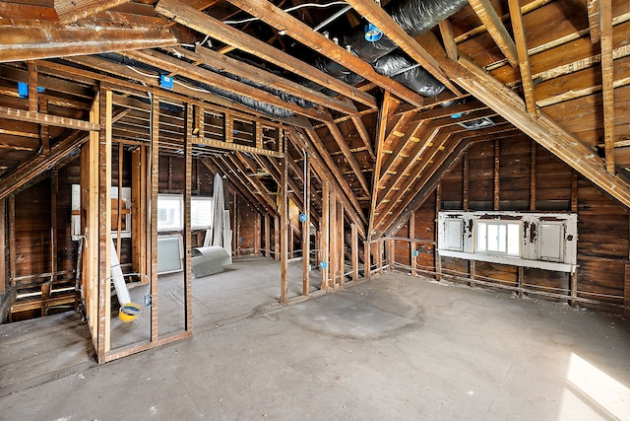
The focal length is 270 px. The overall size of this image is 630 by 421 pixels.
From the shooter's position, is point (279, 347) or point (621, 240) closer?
point (279, 347)

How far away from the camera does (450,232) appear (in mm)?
5129

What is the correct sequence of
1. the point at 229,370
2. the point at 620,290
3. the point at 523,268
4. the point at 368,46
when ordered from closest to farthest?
the point at 368,46, the point at 229,370, the point at 620,290, the point at 523,268

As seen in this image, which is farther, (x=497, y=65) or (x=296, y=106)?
(x=296, y=106)

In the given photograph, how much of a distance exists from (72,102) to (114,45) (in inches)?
84.0

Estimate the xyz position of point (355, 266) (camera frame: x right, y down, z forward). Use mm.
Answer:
(790, 1084, 5273)

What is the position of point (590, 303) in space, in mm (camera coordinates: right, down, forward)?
(3933, 1323, 3900)

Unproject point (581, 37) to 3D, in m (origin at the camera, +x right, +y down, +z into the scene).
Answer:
(1.72, -1.11, 1.76)

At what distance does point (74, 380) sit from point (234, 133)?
10.2ft

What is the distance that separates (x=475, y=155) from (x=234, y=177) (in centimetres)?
526

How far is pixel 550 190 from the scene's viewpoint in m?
4.20

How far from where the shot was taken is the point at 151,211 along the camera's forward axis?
9.21 feet

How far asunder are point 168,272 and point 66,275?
5.36ft

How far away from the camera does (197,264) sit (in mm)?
5473

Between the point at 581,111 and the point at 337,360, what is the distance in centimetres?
294

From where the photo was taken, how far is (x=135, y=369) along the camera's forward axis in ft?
8.04

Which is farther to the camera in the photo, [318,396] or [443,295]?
[443,295]

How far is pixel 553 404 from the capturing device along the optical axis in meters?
2.03

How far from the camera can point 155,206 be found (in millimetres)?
2855

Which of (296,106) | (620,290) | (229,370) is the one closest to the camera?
(229,370)

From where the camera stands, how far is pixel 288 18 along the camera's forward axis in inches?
65.2

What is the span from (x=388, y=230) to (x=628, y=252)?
11.3 ft

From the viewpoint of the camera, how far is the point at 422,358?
2645 mm
